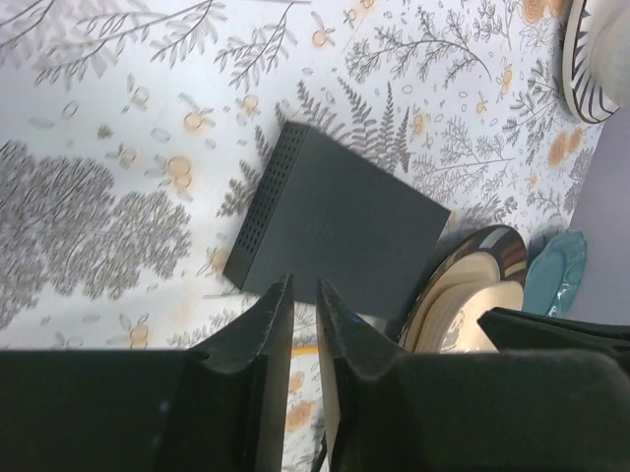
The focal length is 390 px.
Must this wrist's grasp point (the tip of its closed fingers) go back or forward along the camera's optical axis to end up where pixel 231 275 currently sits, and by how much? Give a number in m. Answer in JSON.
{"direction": "forward", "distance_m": 0.075}

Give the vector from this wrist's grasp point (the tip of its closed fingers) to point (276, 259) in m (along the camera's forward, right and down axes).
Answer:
(0.072, -0.016, -0.007)

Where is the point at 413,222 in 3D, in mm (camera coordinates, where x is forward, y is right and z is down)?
(284, 79, -13)

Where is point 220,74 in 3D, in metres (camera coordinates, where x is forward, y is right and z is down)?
(0.193, -0.044, -0.083)

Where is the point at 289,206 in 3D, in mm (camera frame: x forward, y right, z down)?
(215, -10, -19)

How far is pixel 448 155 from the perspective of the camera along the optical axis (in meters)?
0.32

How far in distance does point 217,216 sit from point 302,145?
6.3 centimetres

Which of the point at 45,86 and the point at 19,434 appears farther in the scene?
the point at 45,86

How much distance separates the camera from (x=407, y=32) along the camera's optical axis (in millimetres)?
254

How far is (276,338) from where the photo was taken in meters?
0.09

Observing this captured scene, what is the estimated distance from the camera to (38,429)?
29 millimetres

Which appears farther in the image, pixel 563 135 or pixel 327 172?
pixel 563 135

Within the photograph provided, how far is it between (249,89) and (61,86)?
3.41 inches

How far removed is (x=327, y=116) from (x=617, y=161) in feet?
1.64

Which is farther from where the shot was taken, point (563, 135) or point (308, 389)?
point (563, 135)

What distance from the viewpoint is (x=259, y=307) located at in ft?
0.36

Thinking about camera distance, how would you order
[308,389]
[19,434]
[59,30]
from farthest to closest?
1. [308,389]
2. [59,30]
3. [19,434]

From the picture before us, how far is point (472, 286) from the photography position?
1.136ft

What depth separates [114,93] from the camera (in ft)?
0.56

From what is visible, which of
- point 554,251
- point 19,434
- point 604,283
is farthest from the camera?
point 604,283

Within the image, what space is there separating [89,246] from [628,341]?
0.982 ft

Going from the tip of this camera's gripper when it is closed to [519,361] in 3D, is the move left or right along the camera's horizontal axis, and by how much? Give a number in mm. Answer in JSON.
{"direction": "right", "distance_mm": 20}

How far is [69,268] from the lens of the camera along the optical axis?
182 mm

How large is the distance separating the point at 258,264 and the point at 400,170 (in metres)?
0.14

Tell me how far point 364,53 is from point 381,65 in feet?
0.06

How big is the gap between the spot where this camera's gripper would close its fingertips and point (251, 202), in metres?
0.09

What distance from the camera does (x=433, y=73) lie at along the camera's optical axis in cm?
28.1
